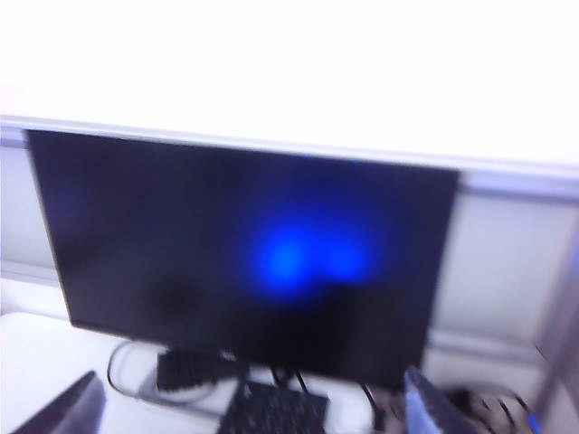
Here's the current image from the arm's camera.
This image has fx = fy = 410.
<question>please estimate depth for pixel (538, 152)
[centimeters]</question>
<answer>around 53.1 centimeters</answer>
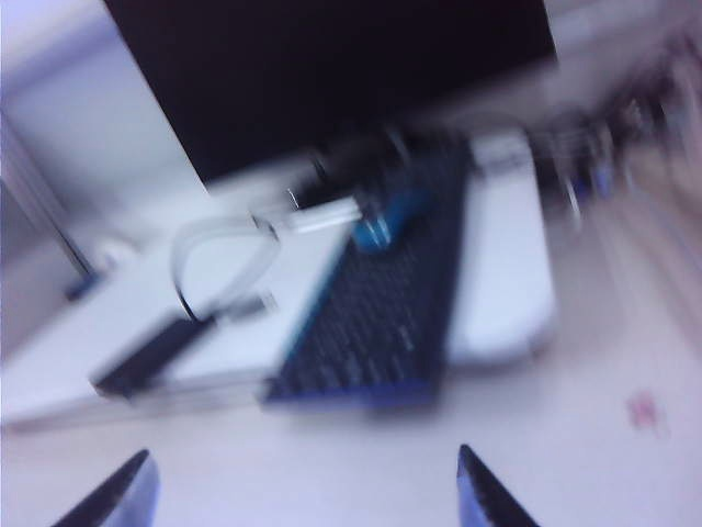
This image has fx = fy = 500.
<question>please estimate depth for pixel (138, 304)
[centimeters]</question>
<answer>around 70.4 centimeters</answer>
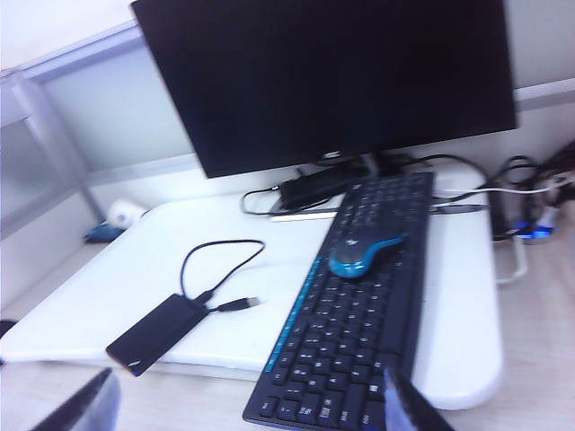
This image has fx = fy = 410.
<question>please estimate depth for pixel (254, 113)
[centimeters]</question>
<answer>around 68.3 centimeters</answer>
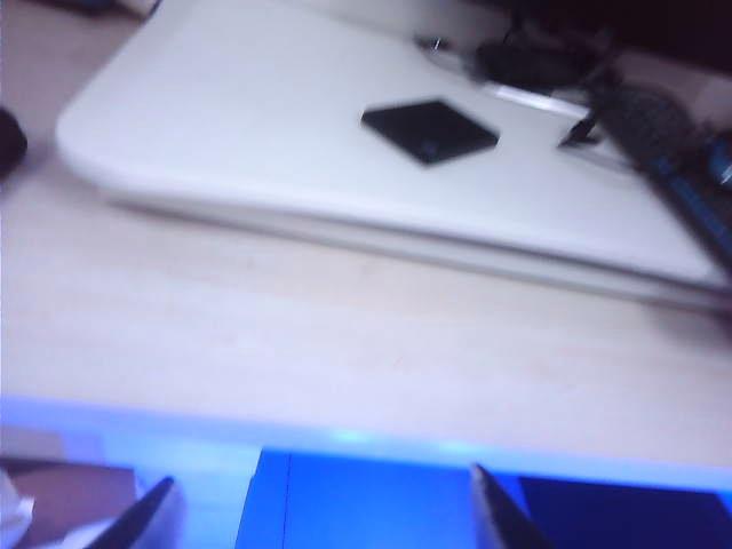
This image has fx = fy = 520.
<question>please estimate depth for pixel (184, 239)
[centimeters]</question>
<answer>around 35.9 centimeters</answer>
